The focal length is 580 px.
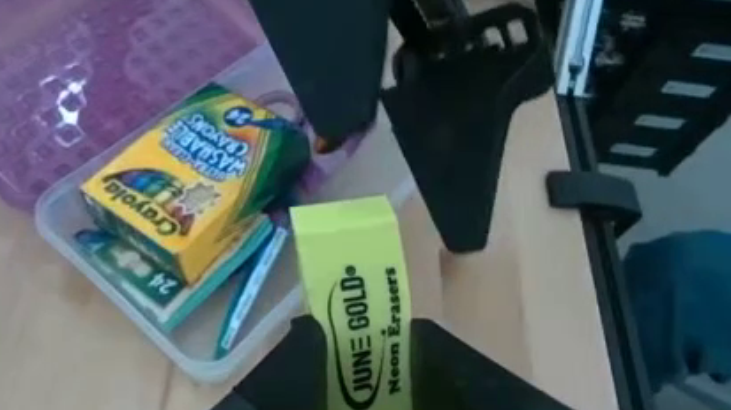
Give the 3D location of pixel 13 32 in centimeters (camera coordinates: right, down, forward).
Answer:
(-22.0, -10.8, 34.6)

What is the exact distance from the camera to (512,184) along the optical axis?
0.376 metres

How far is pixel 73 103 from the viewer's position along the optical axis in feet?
1.134

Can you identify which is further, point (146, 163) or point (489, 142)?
point (146, 163)

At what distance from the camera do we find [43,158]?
1.040 feet

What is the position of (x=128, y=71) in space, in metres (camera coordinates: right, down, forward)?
(-0.156, -0.087, 0.370)

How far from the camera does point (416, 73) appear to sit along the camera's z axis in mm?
210

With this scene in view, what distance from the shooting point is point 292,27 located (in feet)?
0.359

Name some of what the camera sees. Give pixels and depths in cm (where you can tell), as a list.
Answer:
- yellow eraser (360, 340): 10.3 cm
- yellow-green crayon box (186, 191): 27.9 cm
- clear box (197, 345)

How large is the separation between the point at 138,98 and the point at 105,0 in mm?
85

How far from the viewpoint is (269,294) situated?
298 millimetres

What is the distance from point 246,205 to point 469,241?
148mm

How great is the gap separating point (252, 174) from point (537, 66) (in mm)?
149

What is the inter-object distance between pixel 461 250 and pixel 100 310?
0.659 feet

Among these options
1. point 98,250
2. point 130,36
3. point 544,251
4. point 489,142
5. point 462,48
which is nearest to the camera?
point 489,142

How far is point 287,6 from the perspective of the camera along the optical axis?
110mm

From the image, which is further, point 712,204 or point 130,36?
point 712,204

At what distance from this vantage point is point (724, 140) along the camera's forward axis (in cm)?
179.0
